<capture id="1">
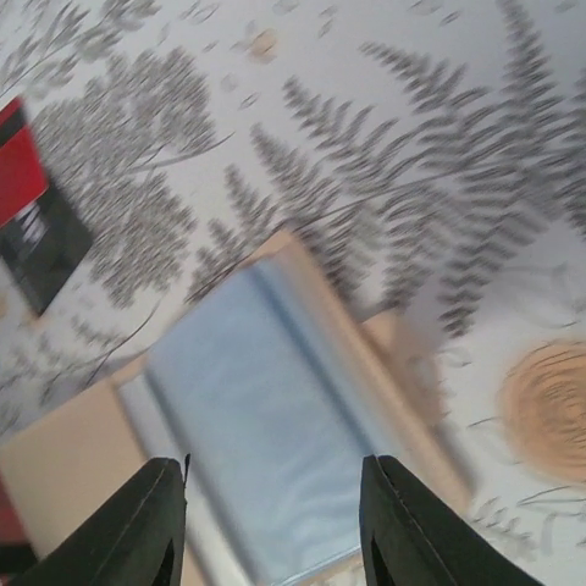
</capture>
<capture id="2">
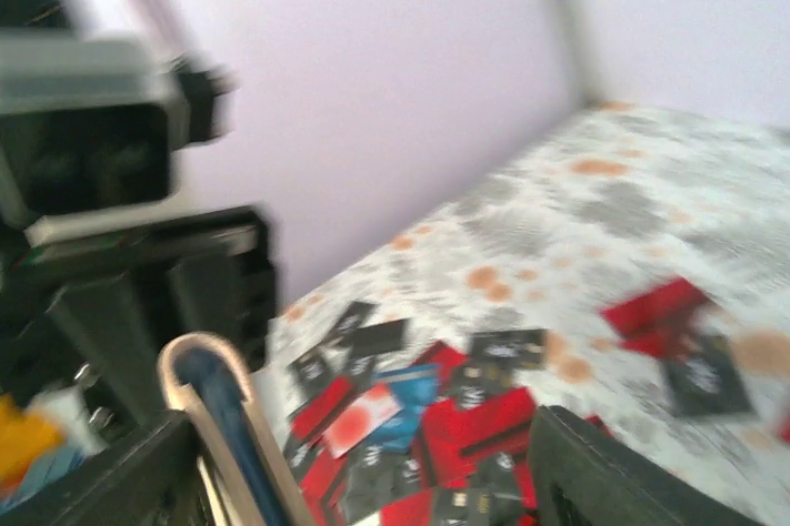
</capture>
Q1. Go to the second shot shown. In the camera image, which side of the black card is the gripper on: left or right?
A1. left

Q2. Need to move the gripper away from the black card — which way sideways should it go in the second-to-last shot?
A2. right

